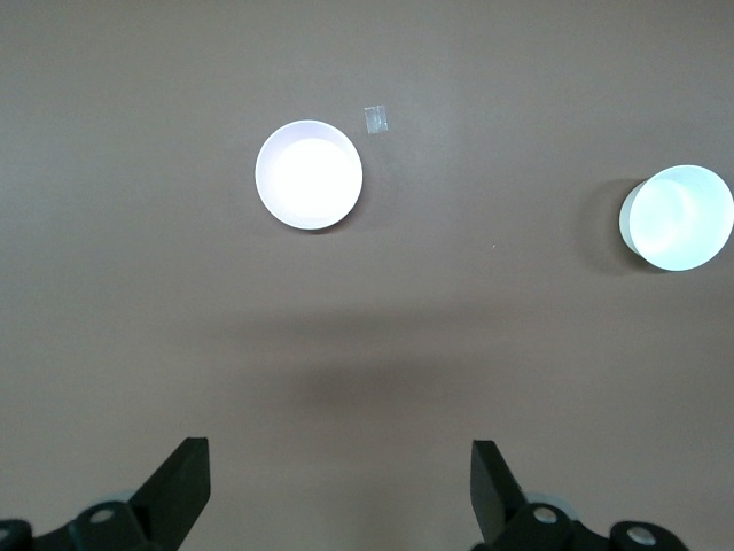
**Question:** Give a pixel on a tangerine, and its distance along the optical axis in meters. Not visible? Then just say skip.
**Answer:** skip

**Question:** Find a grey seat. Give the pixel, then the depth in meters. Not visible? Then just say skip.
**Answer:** skip

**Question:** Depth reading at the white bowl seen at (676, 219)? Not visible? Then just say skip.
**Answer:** Approximately 0.533 metres.

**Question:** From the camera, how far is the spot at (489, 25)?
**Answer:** Approximately 0.500 metres.

